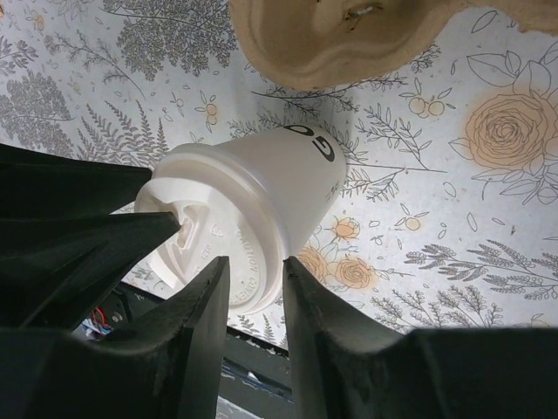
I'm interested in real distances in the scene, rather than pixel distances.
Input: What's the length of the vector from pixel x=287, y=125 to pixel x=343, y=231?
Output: 3.5in or so.
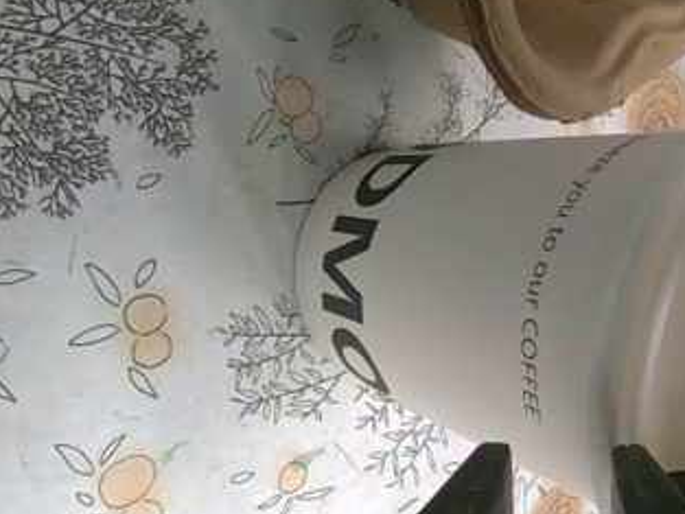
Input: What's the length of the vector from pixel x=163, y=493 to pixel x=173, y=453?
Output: 0.4in or so.
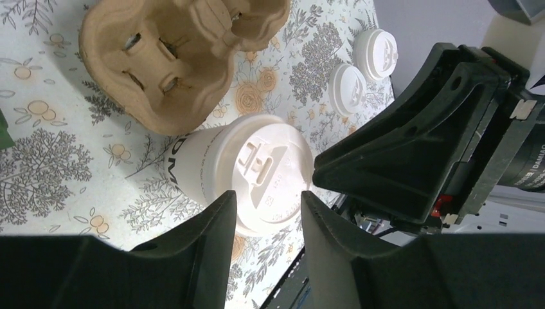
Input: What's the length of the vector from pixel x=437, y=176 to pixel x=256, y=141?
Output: 4.4in or so.
